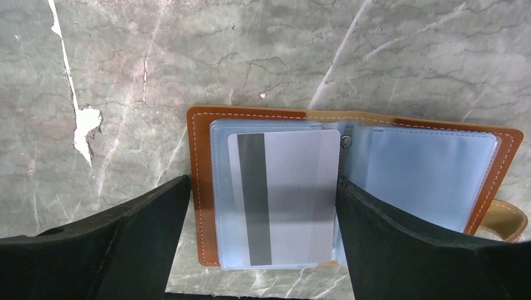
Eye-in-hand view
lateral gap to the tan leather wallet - 5.6 inches to the right
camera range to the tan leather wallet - 6.3 inches
